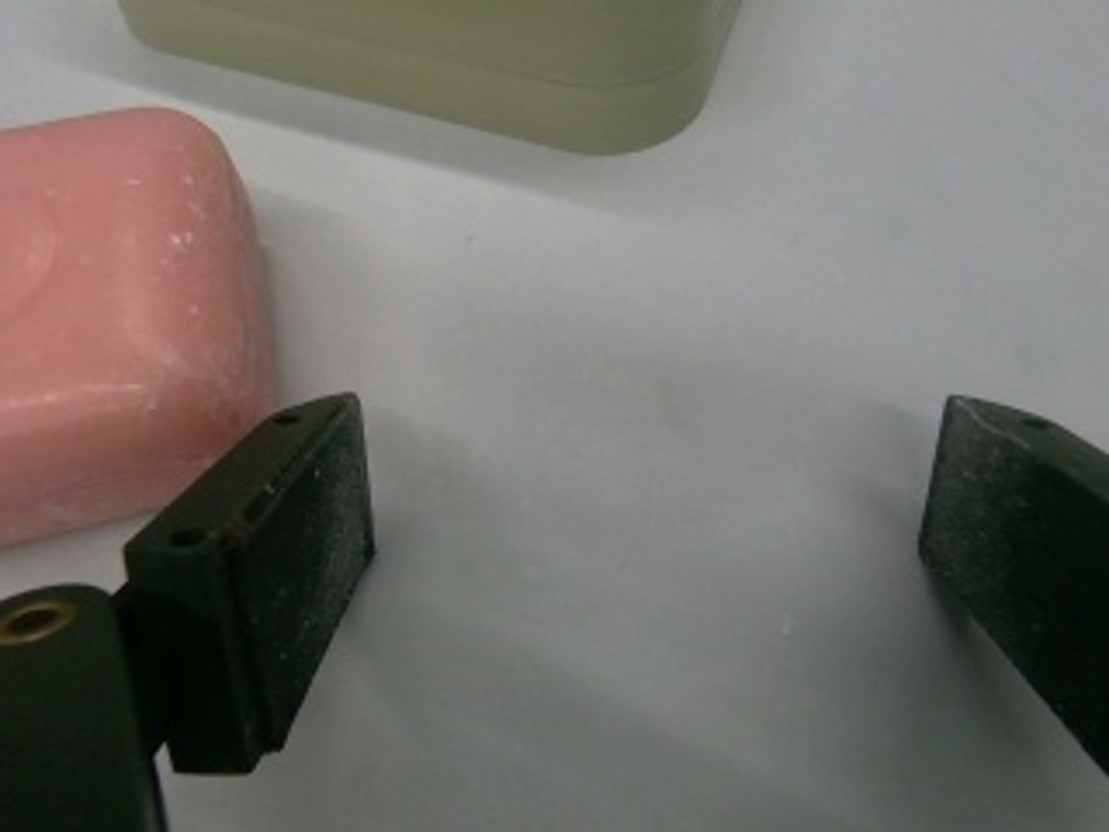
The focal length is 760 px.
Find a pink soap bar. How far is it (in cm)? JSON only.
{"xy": [64, 372], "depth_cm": 8.3}
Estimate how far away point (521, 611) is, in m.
0.099
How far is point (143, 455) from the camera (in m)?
0.086
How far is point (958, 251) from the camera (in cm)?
12.7
